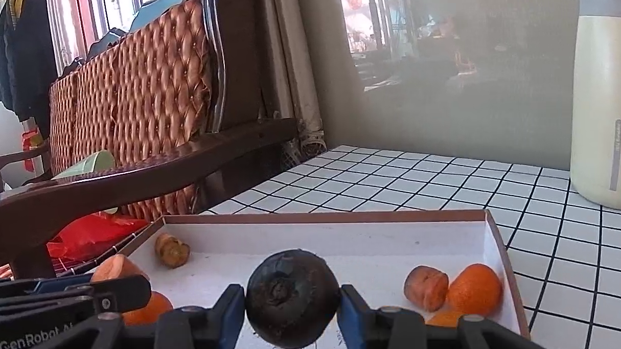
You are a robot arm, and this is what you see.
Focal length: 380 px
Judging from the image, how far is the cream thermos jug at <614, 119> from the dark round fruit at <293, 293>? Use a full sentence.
The actual distance between the cream thermos jug at <614, 119> and the dark round fruit at <293, 293> is close to 39.0cm.

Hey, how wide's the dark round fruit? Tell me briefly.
The dark round fruit is approximately 3.4cm in width.

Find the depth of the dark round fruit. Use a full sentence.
From the viewpoint of this photo, the dark round fruit is 13.2cm away.

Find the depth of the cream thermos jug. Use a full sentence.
The range from the camera to the cream thermos jug is 28.6cm.

